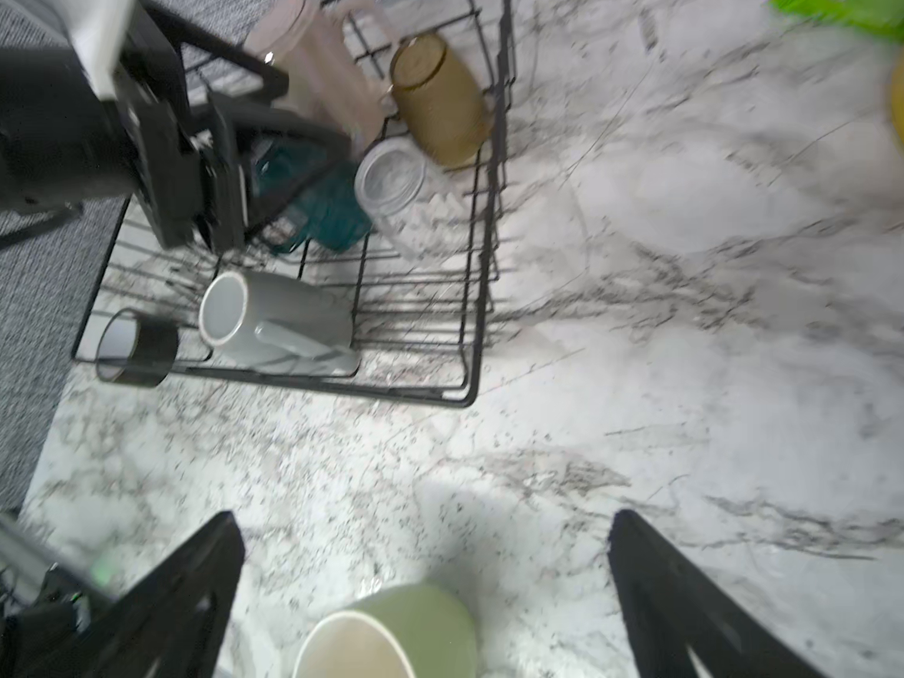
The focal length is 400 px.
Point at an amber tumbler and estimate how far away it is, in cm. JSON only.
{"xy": [437, 95], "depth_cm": 30.7}
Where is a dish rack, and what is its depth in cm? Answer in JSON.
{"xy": [421, 311], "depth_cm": 36.4}
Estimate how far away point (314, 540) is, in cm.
34.9
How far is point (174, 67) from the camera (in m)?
0.181
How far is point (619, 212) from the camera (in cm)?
30.8
